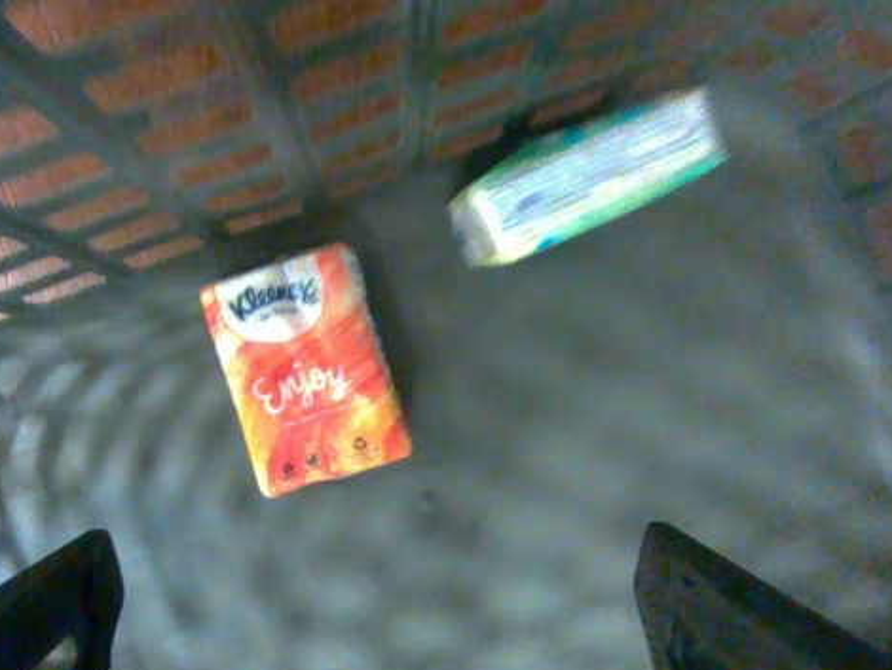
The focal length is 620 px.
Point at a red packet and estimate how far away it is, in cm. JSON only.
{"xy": [287, 314], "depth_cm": 20.6}
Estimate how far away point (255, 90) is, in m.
0.14
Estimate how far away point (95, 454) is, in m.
0.23
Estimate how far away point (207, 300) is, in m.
0.21
